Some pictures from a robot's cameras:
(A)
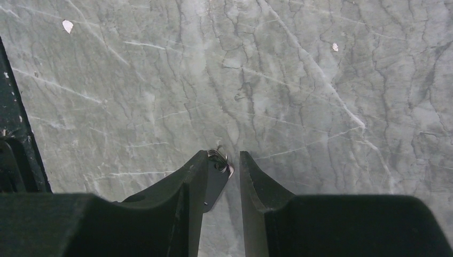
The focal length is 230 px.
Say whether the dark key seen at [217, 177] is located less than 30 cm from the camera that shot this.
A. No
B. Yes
B. Yes
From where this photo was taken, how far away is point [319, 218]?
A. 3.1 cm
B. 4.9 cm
A. 3.1 cm
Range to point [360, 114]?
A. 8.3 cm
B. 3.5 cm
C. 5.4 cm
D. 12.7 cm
D. 12.7 cm
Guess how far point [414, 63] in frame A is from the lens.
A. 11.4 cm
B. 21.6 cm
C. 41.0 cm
A. 11.4 cm
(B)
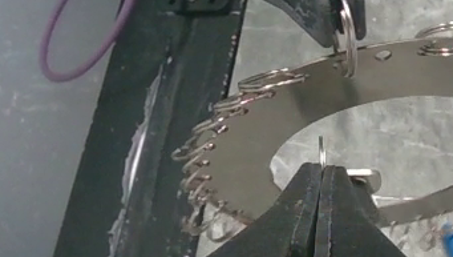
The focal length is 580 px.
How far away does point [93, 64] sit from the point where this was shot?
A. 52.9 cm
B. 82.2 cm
A. 52.9 cm
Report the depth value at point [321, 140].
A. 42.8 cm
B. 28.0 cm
A. 42.8 cm
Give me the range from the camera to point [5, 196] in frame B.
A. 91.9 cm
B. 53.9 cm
B. 53.9 cm
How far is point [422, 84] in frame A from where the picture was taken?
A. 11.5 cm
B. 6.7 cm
A. 11.5 cm
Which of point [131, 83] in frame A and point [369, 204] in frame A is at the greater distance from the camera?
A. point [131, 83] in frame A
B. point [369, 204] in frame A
A. point [131, 83] in frame A
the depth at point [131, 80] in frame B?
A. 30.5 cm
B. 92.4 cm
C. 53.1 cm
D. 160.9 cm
C. 53.1 cm
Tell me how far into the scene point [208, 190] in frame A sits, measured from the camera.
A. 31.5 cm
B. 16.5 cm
B. 16.5 cm
